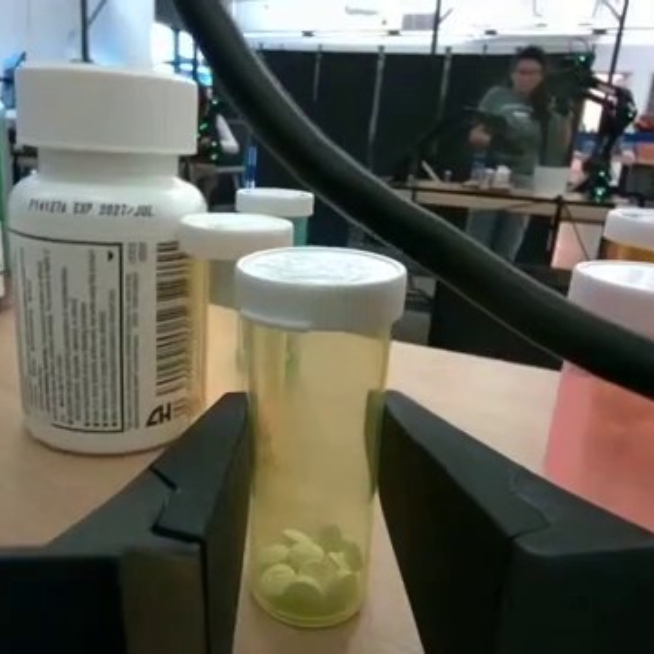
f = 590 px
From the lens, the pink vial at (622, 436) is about 11 cm away.
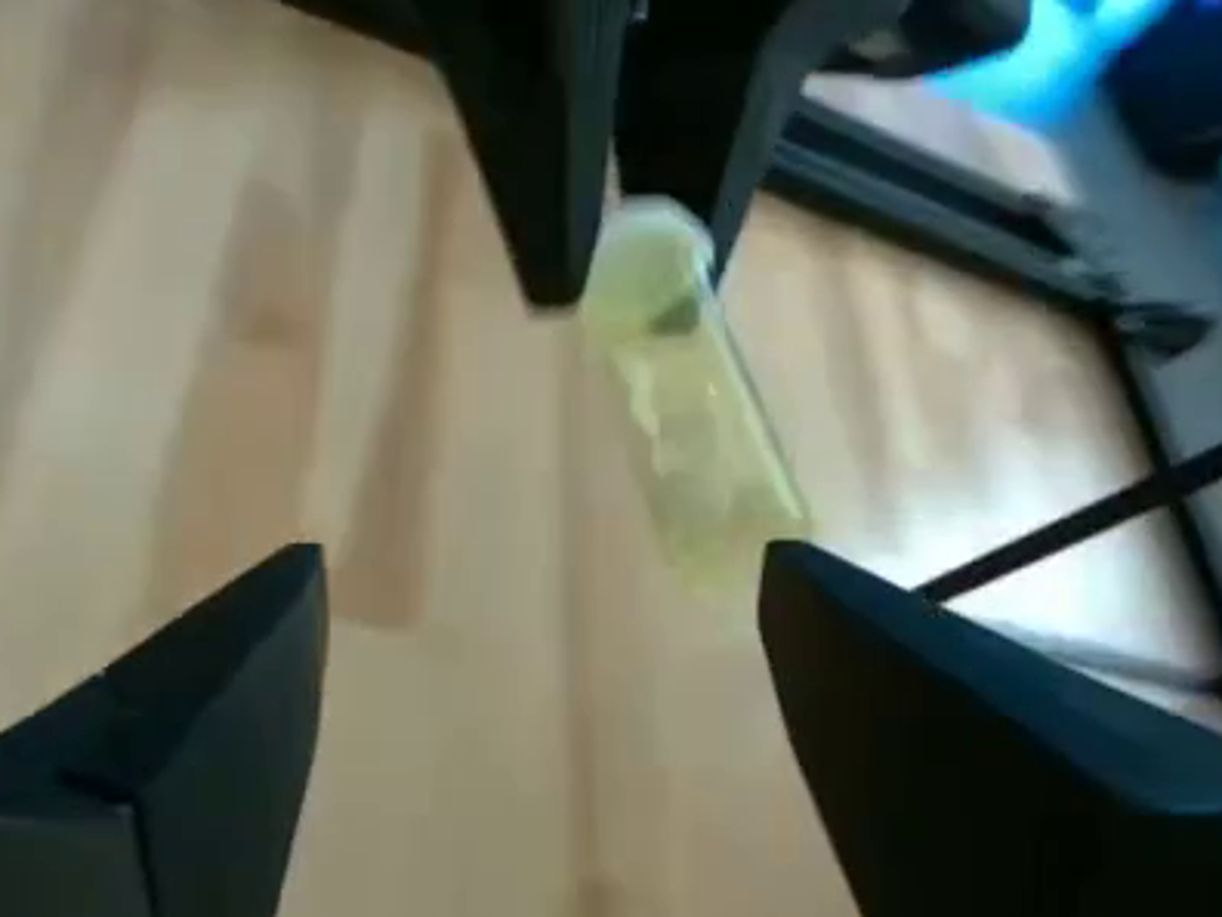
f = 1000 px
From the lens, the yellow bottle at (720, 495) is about 16 cm away.
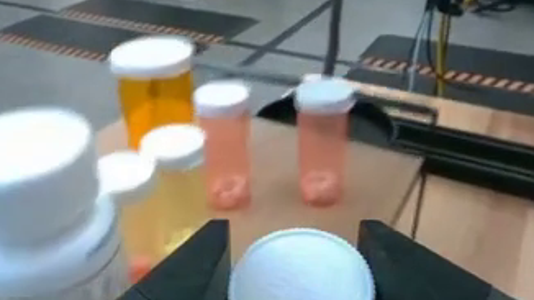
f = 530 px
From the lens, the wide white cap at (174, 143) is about 21 cm away.
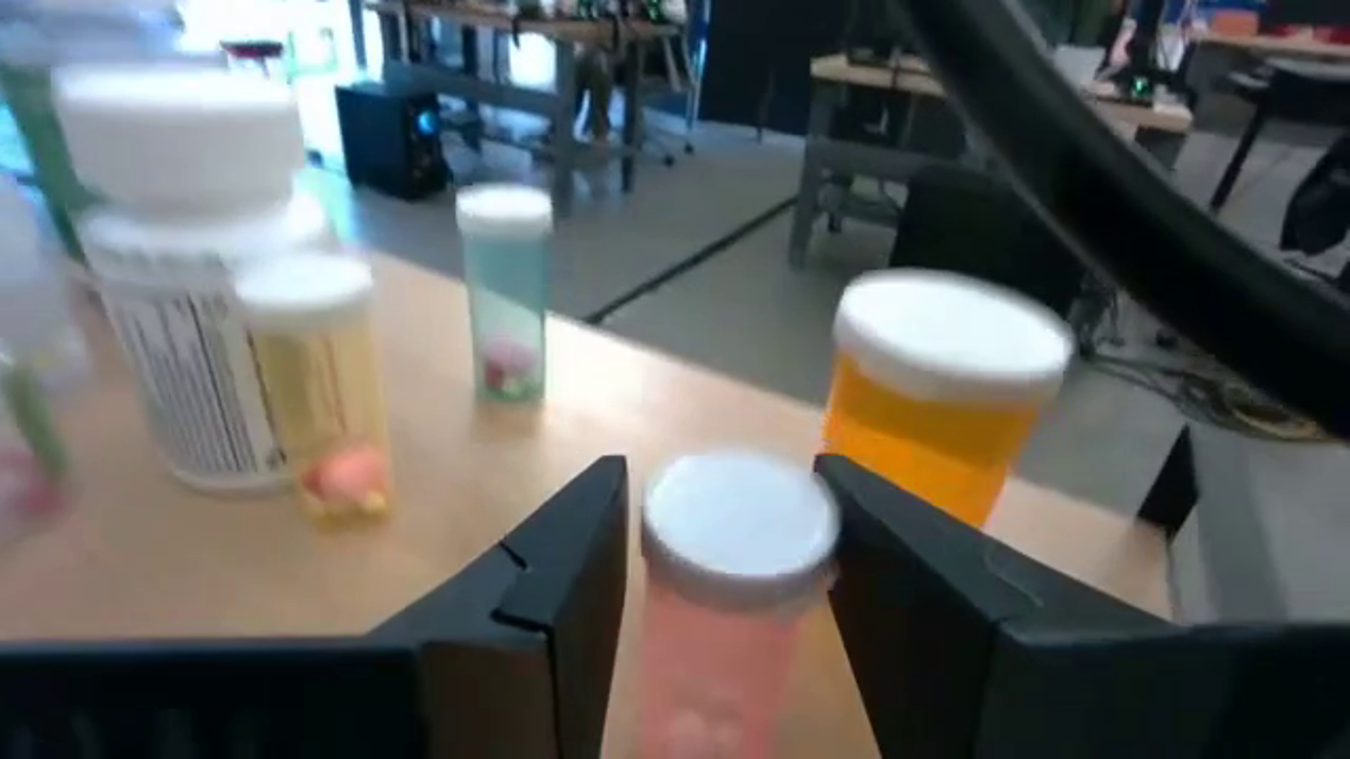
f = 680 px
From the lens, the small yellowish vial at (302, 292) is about 13 cm away.
